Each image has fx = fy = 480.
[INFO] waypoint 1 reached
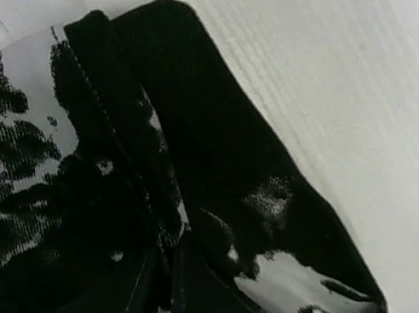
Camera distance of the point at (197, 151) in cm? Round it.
15

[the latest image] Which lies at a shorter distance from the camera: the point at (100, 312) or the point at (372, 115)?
point at (100, 312)

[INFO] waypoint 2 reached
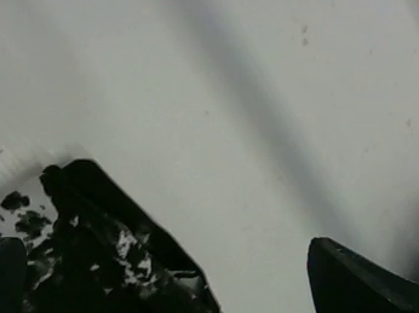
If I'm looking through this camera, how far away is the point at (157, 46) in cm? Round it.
35

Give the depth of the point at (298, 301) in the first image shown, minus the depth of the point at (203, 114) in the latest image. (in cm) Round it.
-20

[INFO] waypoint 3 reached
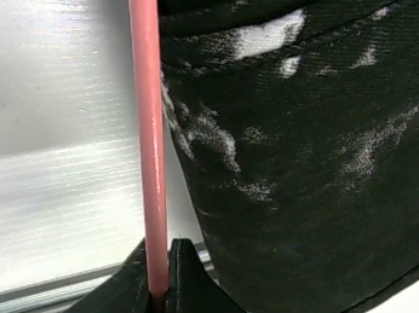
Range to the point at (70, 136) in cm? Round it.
17

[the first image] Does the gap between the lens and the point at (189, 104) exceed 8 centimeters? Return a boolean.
true

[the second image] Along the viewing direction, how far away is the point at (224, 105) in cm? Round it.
38

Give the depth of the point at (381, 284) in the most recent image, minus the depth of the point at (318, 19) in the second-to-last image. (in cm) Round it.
-21

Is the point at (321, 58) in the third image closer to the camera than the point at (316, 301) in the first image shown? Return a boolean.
true

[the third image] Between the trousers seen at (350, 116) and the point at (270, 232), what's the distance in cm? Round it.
5

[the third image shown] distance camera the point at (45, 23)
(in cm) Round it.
15

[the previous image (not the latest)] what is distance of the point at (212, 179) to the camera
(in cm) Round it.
37

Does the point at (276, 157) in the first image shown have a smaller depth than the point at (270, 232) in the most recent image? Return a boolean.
true

